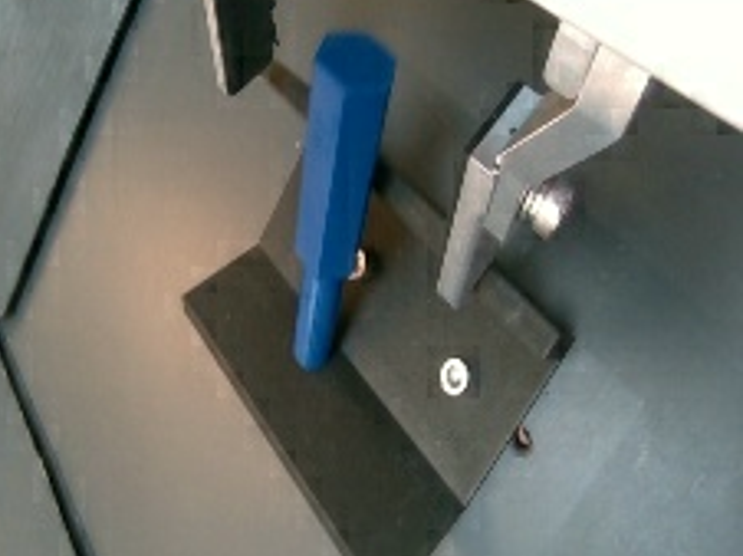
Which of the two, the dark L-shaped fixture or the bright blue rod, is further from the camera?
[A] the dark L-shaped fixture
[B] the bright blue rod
[A]
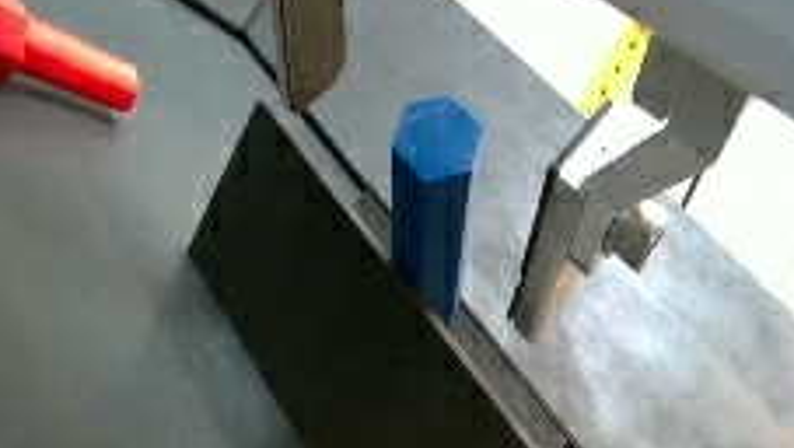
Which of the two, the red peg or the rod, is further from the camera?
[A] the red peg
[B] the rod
[A]
